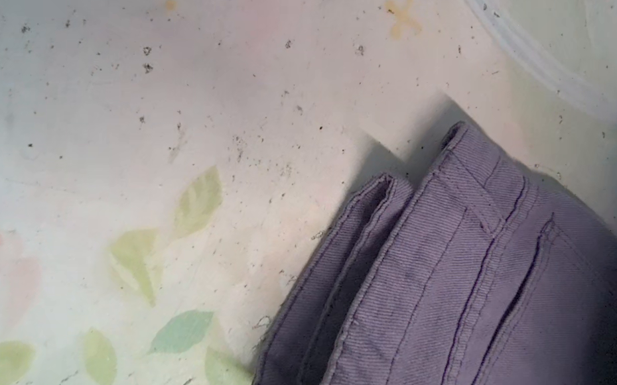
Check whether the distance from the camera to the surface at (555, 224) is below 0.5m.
yes
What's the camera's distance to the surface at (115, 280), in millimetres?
about 193mm
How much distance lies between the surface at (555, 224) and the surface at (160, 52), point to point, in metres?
about 0.23m
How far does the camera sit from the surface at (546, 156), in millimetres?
about 264mm
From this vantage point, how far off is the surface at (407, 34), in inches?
about 9in
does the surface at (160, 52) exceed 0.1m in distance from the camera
yes
